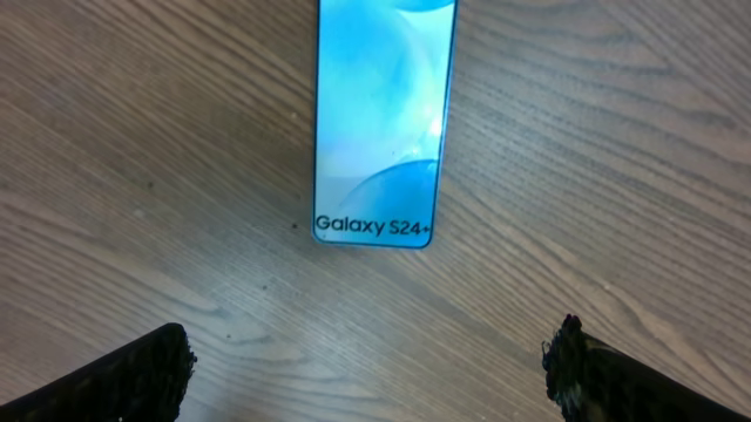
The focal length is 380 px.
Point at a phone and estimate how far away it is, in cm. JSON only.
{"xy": [384, 36], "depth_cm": 20.5}
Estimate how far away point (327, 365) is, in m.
0.274
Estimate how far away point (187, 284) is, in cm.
25.8
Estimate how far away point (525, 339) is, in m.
0.266
